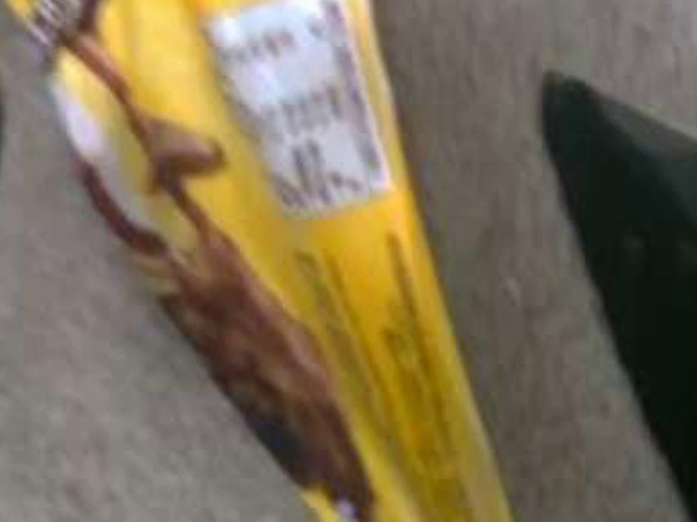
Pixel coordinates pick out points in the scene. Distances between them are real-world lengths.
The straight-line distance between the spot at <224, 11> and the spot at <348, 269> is 0.043 m.
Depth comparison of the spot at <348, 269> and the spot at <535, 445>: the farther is the spot at <535, 445>.
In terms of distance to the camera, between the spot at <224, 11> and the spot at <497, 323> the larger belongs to the spot at <497, 323>.
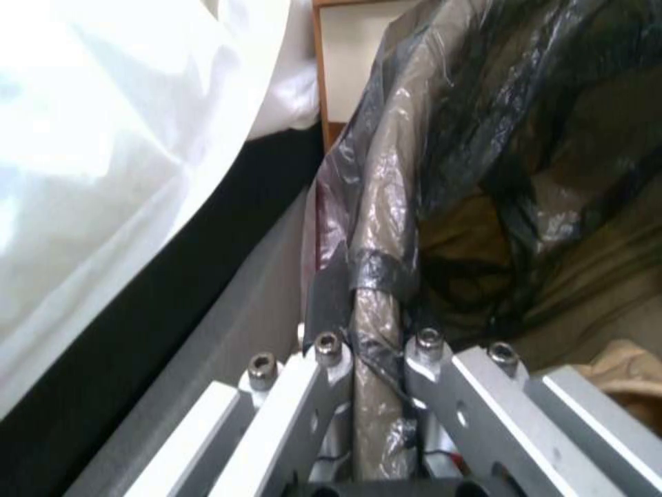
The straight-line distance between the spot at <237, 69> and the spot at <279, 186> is 0.248 m.
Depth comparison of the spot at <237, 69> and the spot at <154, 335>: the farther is the spot at <154, 335>.
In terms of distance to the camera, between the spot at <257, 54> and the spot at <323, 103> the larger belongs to the spot at <323, 103>.
